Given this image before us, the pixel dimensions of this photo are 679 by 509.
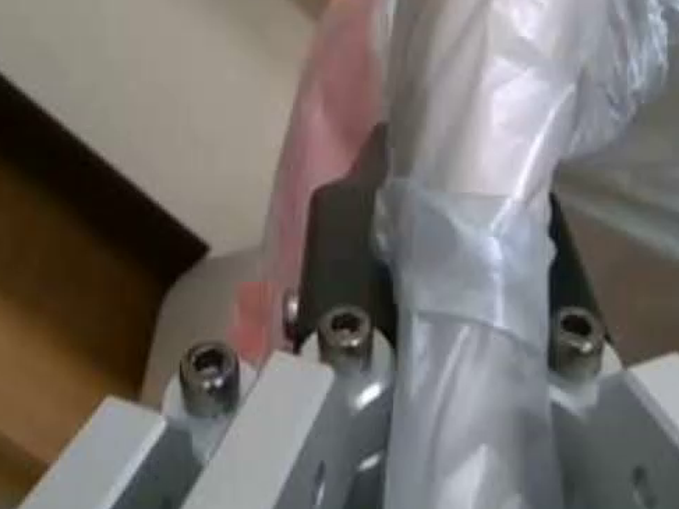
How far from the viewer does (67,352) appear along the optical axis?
0.593m

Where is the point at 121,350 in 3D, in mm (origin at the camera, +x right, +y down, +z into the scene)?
(-195, 64, 629)

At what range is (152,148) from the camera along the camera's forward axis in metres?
0.370

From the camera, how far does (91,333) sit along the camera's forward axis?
0.616m

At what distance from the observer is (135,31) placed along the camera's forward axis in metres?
0.338

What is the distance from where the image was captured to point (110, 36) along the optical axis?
341 mm

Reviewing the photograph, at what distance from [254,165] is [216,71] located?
0.046 m

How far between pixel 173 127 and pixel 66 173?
36.7 centimetres

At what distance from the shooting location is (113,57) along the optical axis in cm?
34.7

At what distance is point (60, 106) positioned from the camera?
364 mm

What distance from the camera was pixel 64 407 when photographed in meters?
0.567

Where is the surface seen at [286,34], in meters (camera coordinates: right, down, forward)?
(-0.026, -0.082, 0.332)

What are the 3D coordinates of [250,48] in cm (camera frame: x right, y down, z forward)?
(-4.5, -7.8, 33.8)

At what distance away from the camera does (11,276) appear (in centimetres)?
58.9
